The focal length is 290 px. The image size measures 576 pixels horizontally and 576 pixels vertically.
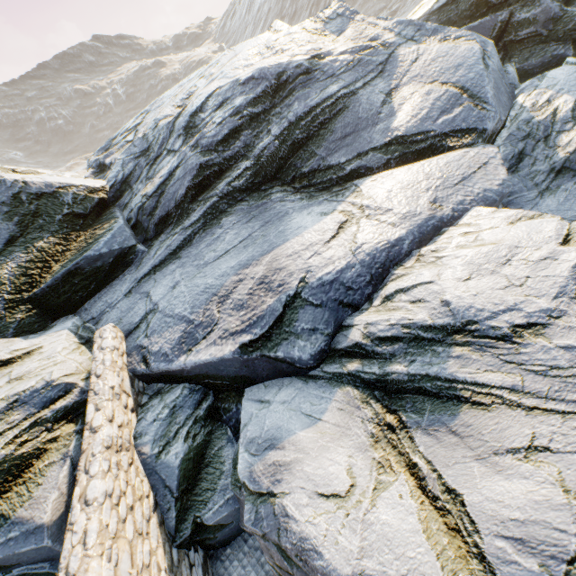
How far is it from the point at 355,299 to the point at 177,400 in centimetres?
429

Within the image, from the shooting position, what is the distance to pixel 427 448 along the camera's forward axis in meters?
3.62

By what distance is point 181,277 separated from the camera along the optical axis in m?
7.70

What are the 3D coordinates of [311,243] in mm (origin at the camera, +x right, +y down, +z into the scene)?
(541, -1011, 6535)

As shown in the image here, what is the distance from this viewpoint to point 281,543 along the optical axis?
3686 millimetres

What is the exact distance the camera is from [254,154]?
890 cm

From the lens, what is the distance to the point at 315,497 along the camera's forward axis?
3.79m

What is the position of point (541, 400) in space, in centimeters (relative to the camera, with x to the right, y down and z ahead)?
(281, 125, 320)

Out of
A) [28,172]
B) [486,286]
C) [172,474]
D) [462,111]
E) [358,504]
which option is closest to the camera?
[358,504]

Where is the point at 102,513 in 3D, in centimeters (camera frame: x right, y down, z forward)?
(-244, 296, 379)

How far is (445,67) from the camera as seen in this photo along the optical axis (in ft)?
28.5

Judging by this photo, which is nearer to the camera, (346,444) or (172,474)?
(346,444)

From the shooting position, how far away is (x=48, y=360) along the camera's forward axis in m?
6.01

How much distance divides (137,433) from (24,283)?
6.19 metres

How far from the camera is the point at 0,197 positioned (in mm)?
8375

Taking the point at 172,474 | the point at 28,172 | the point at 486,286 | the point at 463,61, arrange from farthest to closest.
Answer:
the point at 28,172 > the point at 463,61 > the point at 172,474 > the point at 486,286

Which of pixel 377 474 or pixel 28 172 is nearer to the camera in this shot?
pixel 377 474

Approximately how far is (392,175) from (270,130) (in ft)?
14.1

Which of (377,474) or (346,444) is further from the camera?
(346,444)

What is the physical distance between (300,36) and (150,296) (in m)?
11.3

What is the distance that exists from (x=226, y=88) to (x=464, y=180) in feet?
28.3

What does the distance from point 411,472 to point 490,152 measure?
6853 millimetres

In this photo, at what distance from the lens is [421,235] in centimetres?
569
